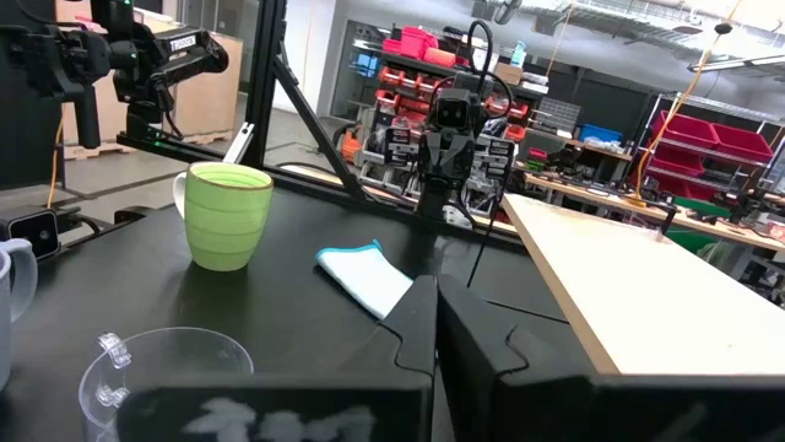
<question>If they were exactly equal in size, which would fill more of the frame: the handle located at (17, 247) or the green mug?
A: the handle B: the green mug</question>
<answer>A: the handle</answer>
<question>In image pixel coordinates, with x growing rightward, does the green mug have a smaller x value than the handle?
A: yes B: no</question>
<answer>B: no</answer>
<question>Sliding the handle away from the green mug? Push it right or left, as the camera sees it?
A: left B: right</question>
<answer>A: left</answer>
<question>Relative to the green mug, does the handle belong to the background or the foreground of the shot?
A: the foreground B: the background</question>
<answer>A: the foreground</answer>
